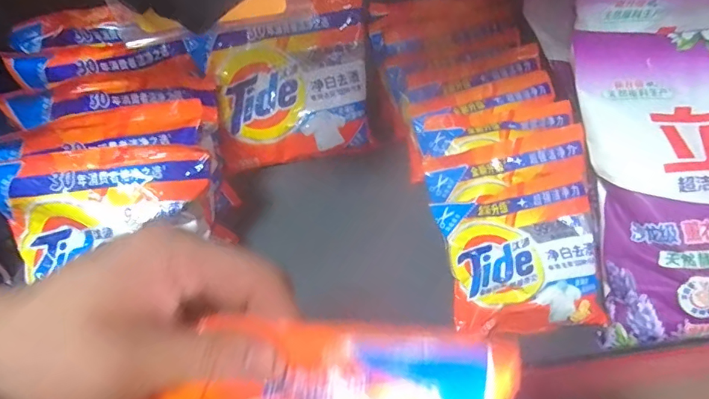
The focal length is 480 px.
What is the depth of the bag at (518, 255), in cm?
45.8
